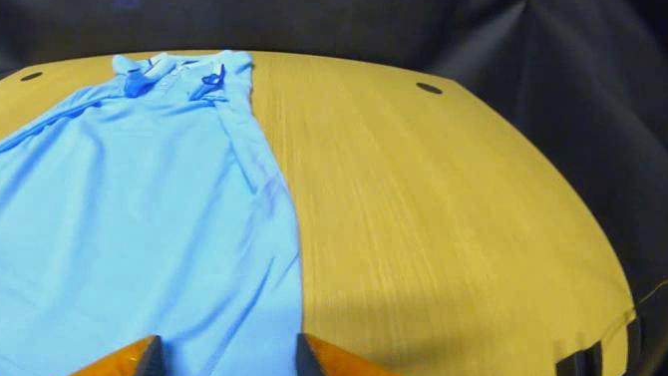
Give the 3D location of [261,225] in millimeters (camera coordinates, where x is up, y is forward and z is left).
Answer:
(-30, 213, 49)

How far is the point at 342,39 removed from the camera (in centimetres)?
66.9

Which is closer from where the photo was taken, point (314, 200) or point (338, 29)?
point (314, 200)

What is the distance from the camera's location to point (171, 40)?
1.901 feet

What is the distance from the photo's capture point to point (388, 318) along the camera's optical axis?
18.0cm

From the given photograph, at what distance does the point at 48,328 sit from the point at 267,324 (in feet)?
0.430

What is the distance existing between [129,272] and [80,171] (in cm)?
13.7

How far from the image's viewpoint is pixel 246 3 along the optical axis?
560 mm

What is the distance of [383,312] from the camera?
18.3 centimetres

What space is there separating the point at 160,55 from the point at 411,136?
473 mm

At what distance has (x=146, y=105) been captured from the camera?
12.96 inches

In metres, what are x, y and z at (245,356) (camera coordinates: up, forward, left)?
(-0.098, 0.138, 0.039)

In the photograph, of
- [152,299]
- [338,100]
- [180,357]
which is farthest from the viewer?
[338,100]

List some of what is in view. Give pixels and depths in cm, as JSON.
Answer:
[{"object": "light blue polo shirt", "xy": [126, 223], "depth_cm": 18.8}]

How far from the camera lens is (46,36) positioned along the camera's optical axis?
431mm

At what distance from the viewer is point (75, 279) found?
5.51 inches

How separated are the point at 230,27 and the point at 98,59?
31.5 cm

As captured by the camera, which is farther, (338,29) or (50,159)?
(338,29)
